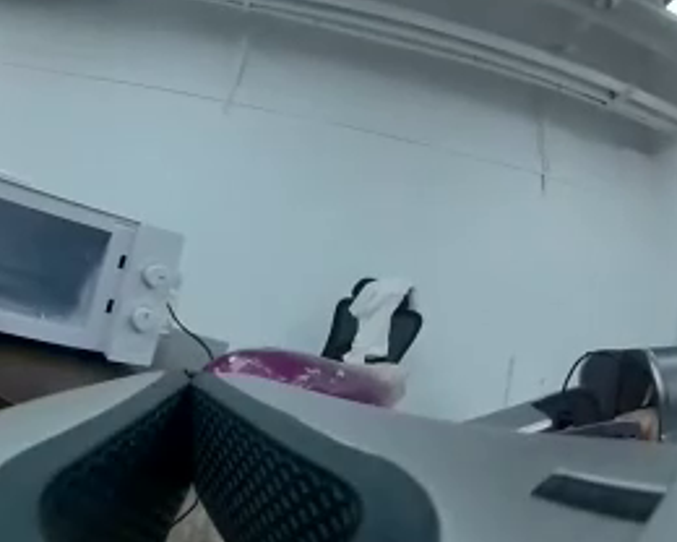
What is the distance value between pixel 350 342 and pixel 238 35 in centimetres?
227.6

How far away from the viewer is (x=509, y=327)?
9.291 ft

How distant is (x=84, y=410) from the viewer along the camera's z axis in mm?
78

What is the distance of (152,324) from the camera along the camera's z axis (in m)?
0.597

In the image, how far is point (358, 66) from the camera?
107.25 inches

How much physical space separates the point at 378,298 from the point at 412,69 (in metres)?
1.781

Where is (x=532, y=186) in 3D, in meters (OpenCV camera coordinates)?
(1.473, -0.567, 2.980)

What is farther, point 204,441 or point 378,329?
point 378,329

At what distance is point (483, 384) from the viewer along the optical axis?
108.76 inches

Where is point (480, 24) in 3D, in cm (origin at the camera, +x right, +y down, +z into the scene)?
(113.2, -167.2, 256.9)

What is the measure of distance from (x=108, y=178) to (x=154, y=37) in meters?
1.192

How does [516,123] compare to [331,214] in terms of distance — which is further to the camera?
[516,123]

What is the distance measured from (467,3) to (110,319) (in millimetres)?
3134

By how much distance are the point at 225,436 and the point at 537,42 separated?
344.1cm

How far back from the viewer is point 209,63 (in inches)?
97.29

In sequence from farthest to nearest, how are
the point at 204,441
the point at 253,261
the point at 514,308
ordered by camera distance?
the point at 514,308 → the point at 253,261 → the point at 204,441

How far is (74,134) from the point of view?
7.309ft

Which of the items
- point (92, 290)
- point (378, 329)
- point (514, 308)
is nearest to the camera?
point (92, 290)

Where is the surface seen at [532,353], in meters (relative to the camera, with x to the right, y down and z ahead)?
(1.351, 0.592, 2.869)

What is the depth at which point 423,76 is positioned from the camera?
2.834 metres

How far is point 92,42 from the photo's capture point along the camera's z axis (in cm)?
226.3

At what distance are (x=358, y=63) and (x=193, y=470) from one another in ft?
10.030

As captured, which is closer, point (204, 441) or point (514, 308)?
point (204, 441)
